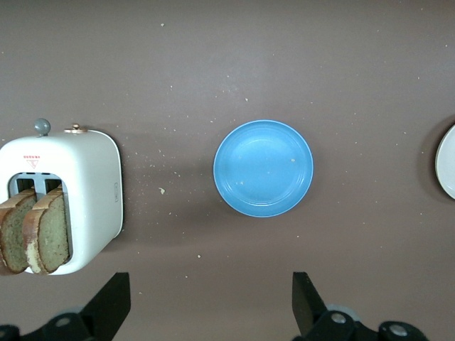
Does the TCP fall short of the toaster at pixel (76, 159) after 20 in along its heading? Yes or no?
no
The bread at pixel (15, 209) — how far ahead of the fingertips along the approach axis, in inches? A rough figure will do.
~8 in
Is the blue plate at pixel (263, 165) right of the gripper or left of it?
right
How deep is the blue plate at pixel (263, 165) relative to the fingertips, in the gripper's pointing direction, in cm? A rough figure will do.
~41 cm
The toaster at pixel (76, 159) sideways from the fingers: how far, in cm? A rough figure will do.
left 22 cm
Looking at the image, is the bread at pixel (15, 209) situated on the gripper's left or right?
left
